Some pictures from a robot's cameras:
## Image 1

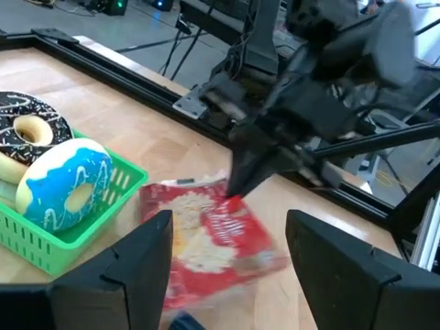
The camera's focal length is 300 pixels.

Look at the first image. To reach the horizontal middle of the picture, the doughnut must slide right.
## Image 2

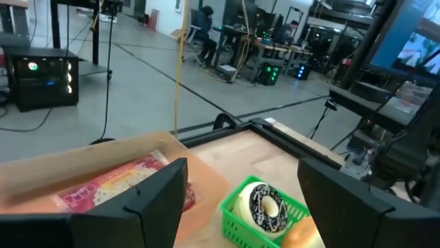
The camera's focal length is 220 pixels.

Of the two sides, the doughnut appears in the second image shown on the right.
